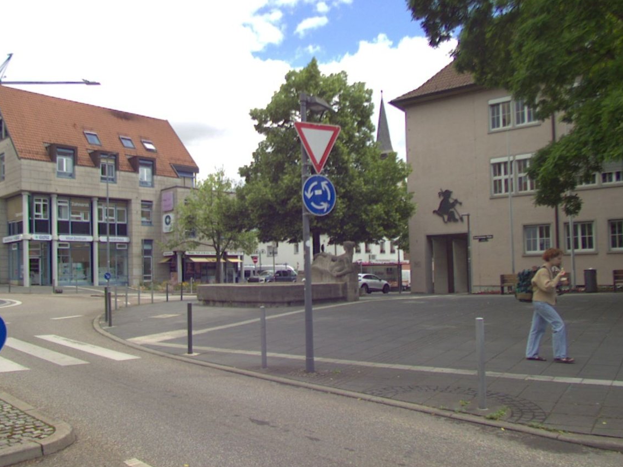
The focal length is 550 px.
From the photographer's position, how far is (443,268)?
37822 mm

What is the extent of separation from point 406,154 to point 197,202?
809 inches

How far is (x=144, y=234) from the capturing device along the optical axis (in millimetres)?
46028

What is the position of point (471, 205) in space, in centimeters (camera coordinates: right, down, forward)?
(899, -153, 3292)

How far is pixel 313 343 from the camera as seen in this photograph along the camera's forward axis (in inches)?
430

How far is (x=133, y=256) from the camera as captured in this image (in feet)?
148

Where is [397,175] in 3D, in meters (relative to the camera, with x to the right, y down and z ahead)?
(4.09, -2.73, 27.61)

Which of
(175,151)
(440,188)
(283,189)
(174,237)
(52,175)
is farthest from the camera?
(175,151)

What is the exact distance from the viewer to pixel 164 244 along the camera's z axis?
154 feet

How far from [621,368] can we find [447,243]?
30.3 m

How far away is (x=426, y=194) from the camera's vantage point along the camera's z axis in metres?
34.3

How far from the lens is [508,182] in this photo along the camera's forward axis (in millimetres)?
32030

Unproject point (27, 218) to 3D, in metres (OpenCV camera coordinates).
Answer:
(-21.28, -1.13, 38.44)

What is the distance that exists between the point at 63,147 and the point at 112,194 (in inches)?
215

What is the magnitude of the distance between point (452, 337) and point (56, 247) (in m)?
36.9

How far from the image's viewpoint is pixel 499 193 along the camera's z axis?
32.4 meters

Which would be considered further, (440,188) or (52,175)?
(52,175)

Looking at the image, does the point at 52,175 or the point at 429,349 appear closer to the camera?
the point at 429,349

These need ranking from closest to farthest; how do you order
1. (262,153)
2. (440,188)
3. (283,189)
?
(283,189)
(262,153)
(440,188)

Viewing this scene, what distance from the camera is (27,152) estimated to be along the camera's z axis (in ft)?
130

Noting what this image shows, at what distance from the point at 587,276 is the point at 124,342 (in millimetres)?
20977

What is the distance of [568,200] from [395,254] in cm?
3950

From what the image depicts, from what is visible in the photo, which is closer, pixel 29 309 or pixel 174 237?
pixel 29 309
